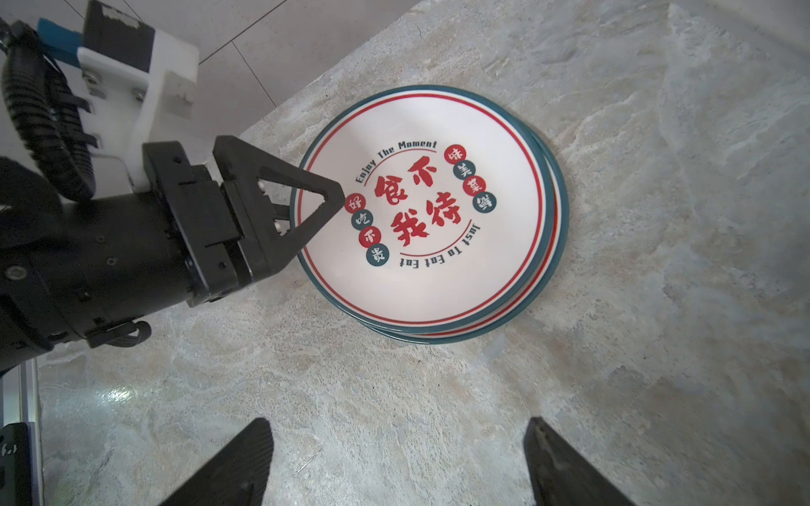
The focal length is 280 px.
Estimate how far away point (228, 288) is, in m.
0.13
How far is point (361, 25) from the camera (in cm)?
37.8
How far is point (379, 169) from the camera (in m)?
0.25
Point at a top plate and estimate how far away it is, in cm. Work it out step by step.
Pixel: (437, 238)
Edge pixels: (423, 331), (429, 86)
Span in the image = √((429 − 423)² + (331 − 86)²) = 245 px
True span ≈ 20.2 cm
Depth = focal length × true span ÷ span in the image = 280 × 20.2 ÷ 245 = 23.1 cm
